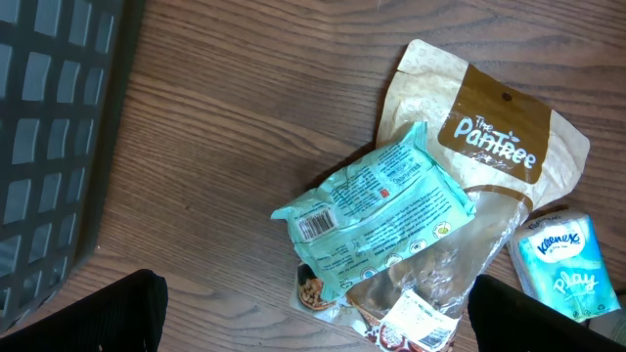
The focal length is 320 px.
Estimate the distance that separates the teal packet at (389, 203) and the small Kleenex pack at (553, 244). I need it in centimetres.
12.1cm
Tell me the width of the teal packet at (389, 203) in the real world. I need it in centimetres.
7.3cm
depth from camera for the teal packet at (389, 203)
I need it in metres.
0.214m
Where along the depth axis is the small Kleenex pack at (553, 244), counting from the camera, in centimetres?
22.1cm
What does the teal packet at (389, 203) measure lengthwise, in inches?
4.5in
